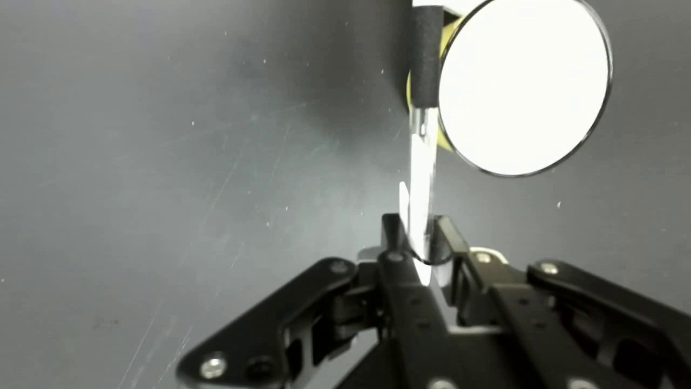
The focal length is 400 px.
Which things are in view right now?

a gripper, a pen-like object, a white round object with a dark rim, something yellow, a grey surface

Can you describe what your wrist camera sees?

My black gripper is around a slim silver and black pen-like object above a scuffed grey surface, next to a bright white round object with a dark rim.

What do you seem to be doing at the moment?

I seem to be picking up or moving a slim pen-like object with my gripper.

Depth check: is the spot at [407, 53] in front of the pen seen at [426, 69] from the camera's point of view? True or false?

False.

